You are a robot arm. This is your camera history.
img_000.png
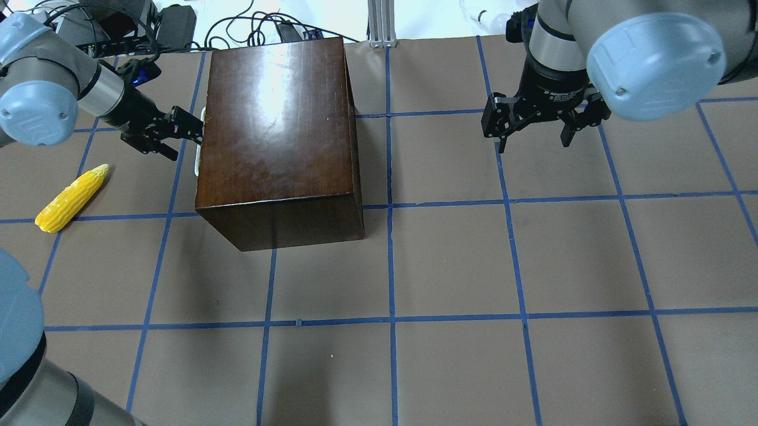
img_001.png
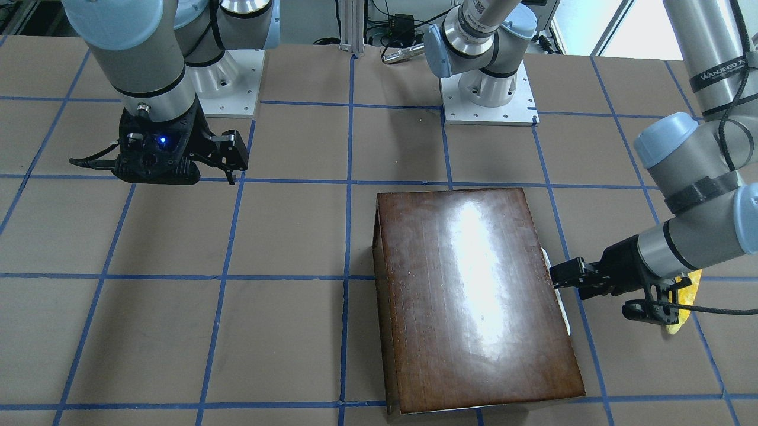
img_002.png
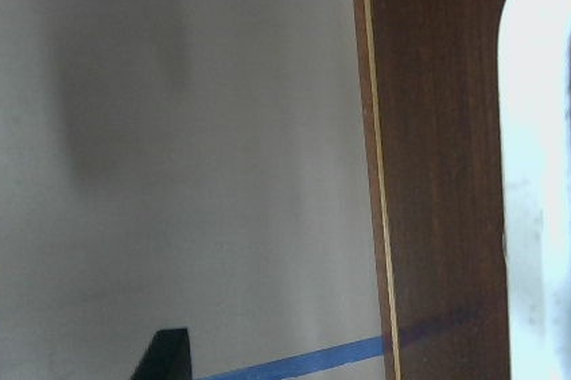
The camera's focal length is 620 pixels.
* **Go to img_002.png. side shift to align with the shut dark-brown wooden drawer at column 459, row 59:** 0.029 meters right.
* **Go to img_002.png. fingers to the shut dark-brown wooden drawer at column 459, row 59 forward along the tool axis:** 0.049 meters.
